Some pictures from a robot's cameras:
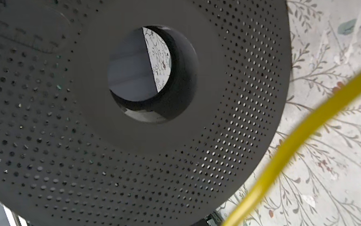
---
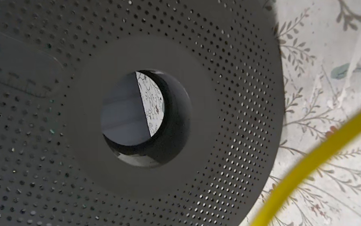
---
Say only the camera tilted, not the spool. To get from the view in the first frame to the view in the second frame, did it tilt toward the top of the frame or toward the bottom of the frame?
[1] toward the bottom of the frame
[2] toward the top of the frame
2
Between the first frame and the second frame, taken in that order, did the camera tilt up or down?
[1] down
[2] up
2
